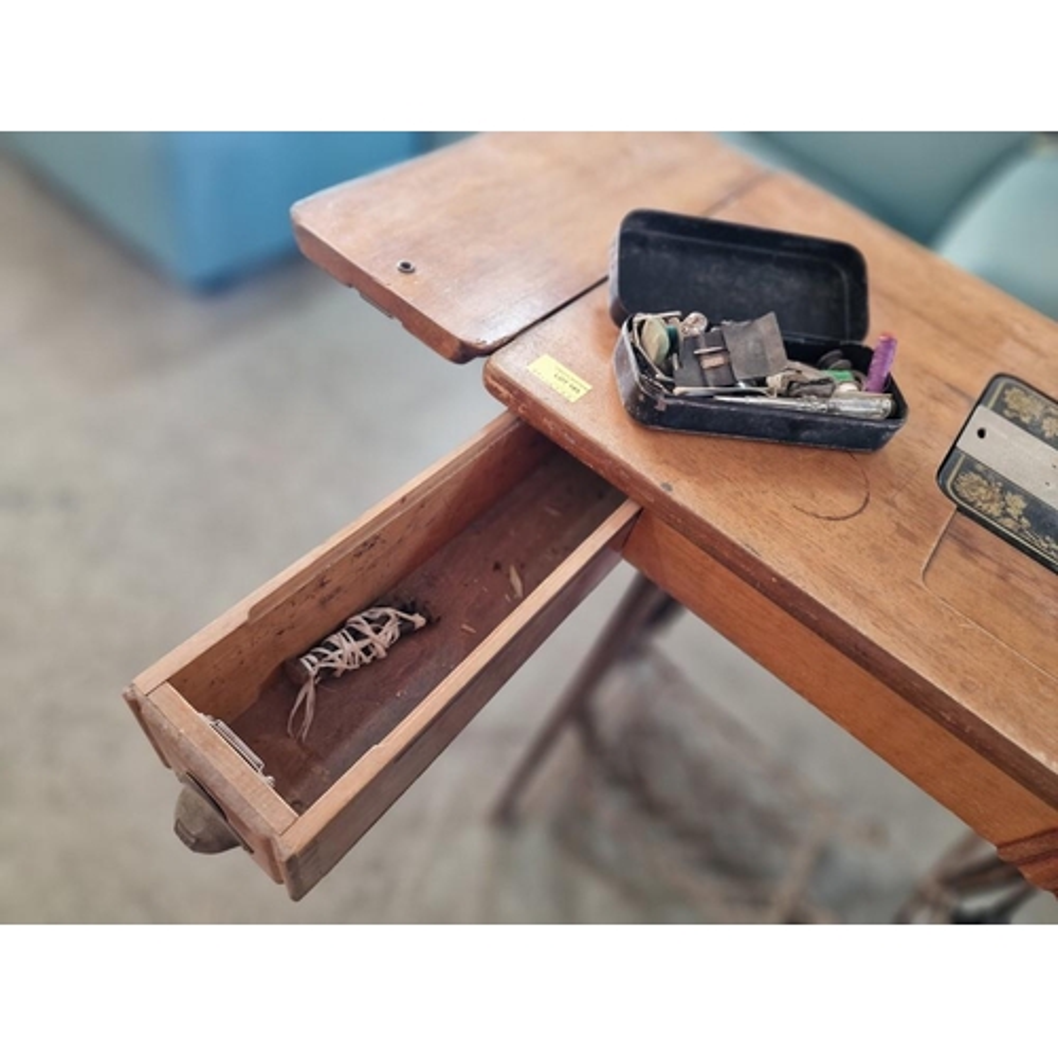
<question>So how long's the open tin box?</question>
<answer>7.4 in</answer>
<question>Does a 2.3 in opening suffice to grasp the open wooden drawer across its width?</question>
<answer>No</answer>
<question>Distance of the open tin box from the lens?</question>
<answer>25.5 in</answer>
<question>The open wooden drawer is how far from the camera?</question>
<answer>22.5 in</answer>
